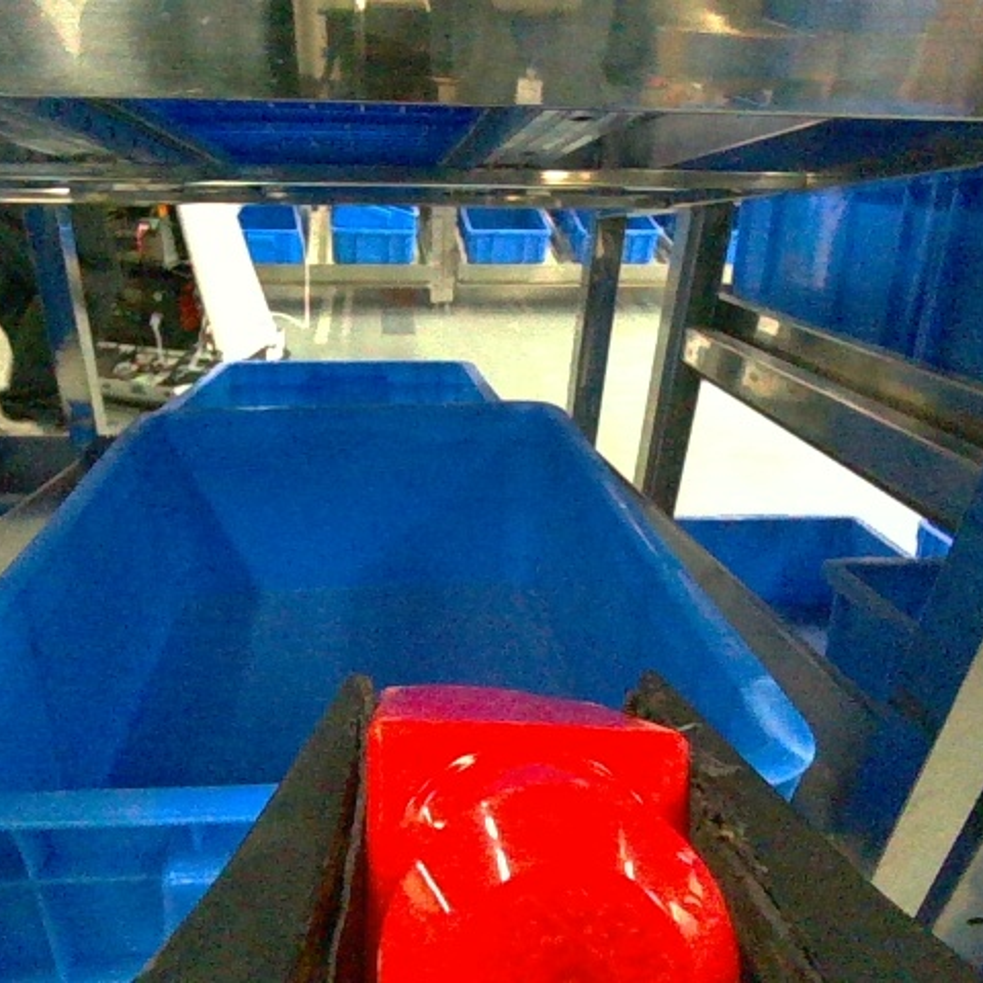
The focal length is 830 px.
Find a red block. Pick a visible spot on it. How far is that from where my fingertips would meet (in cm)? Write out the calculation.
Where the fingertips would meet: pixel (496, 698), depth: about 10.1 cm
Red block: pixel (531, 859), depth: about 6.5 cm
Ahead = object depth - fingertip depth = 6.5 - 10.1 = -3.6 cm
Right of the fingertips: about 0.0 cm
Down from the fingertips: about 0.5 cm
Total distance = sqrt(ahead^2 + right^2 + down^2) = sqrt((-3.6)^2 + 0.0^2 + 0.5^2) = 3.6 cm
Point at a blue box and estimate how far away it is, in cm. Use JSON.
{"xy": [72, 766], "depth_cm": 42.1}
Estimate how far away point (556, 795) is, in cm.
6.8
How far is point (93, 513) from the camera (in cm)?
48.1
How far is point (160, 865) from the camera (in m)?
0.256
